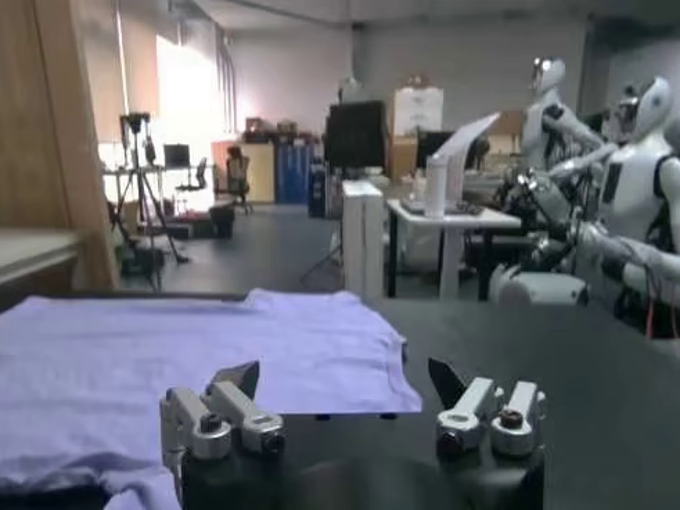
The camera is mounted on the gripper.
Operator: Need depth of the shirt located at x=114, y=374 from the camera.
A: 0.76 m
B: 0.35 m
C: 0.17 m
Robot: B
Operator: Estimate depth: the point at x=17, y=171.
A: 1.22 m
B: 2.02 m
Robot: A
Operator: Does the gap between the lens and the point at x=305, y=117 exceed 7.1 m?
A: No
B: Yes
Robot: A
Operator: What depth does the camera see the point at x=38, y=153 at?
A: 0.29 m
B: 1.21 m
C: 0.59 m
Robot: B
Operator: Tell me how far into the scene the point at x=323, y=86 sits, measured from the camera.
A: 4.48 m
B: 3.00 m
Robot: A
